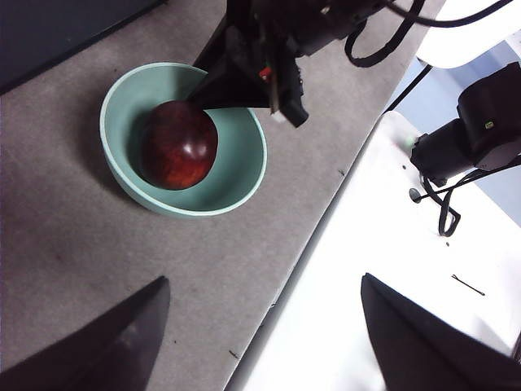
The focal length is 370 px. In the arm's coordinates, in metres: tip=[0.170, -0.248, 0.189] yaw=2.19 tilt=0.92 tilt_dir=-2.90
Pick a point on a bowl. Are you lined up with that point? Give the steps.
Bowl: at (244, 175)
Going straight down, the gripper lands at: (163, 339)
Error right in the picture: about 0.040 m
Error up in the picture: about 0.119 m
Picture right, in the arm's axes = (cos(yaw), sin(yaw)) = (cos(2.19), sin(2.19)) = (-0.580, 0.814)
Picture up, in the arm's axes = (-sin(yaw), cos(yaw)) = (-0.814, -0.580)
Move = error right * picture right + error up * picture up = 0.040 * (-0.580, 0.814) + 0.119 * (-0.814, -0.580) = (-0.120, -0.036) m
New position = tip + move = (0.170, -0.248) + (-0.120, -0.036) = (0.050, -0.284) m
Distance to move = sqrt((-0.120)^2 + (-0.036)^2) = 0.125 m
Lined up (within 0.02 m)? 0.125 >= 0.02, so no
